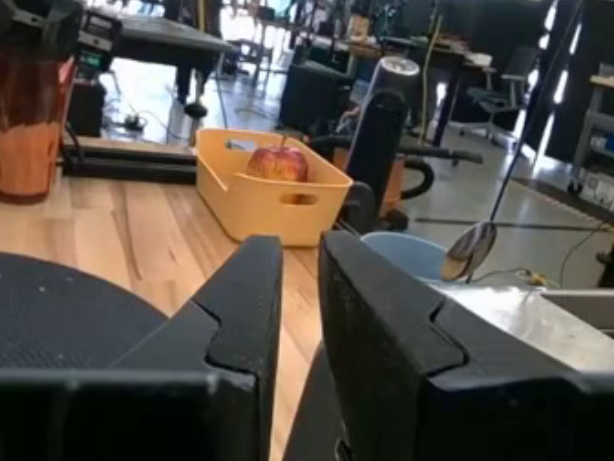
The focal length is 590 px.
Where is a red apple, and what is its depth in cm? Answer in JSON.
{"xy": [276, 161], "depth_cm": 69.3}
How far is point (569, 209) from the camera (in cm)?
430.8
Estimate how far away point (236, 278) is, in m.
0.082
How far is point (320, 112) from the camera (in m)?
4.978
